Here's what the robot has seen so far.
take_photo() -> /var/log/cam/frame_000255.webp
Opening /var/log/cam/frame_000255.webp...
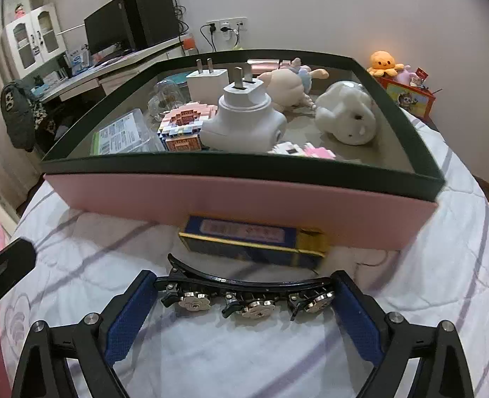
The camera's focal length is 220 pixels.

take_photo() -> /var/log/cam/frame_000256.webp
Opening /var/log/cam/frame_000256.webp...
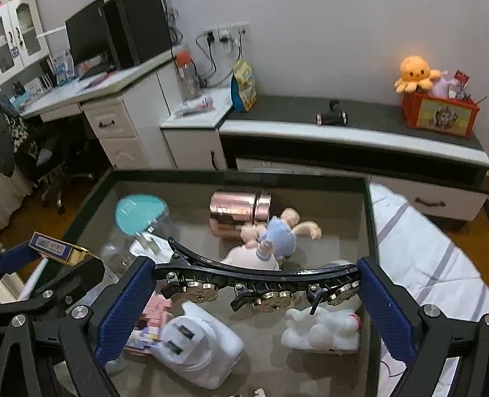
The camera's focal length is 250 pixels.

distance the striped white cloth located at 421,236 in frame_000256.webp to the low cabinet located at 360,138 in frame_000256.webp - 73 centimetres.
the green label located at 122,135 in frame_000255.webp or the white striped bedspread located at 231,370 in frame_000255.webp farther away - The green label.
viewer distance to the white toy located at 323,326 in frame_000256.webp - 13 centimetres.
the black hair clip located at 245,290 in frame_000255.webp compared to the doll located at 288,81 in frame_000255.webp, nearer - The black hair clip.
